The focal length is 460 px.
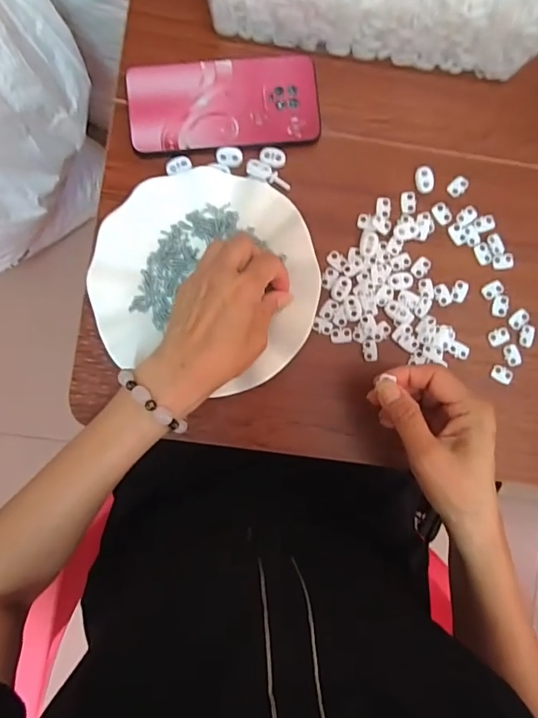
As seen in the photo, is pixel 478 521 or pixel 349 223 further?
pixel 349 223

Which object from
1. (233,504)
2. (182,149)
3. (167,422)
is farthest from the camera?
(233,504)

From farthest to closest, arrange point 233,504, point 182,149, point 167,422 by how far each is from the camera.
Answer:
point 233,504 > point 182,149 > point 167,422

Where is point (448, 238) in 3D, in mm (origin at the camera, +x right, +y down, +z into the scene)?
(162, -108, 418)

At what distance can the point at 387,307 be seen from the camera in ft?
1.340

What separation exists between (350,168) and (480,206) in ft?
0.401

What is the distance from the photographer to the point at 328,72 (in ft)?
1.411

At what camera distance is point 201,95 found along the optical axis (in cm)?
40.1

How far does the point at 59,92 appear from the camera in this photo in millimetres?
598

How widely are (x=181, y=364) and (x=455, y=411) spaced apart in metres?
0.195

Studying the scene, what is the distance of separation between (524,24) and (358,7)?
5.01 inches

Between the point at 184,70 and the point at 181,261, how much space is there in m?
0.166

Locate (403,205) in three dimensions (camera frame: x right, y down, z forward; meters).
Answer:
(0.121, -0.138, 0.416)

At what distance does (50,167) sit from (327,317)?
19.31 inches

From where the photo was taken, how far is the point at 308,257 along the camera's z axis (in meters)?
0.388

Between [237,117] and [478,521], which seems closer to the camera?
[478,521]

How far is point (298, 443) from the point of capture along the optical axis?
0.421 metres

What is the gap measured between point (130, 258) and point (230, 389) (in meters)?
0.139

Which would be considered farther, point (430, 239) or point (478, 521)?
point (430, 239)

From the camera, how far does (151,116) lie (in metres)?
0.396

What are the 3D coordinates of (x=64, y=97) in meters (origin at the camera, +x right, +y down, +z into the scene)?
(-0.268, -0.343, 0.609)

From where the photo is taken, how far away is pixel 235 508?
506 mm

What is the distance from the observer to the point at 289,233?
39.2 centimetres
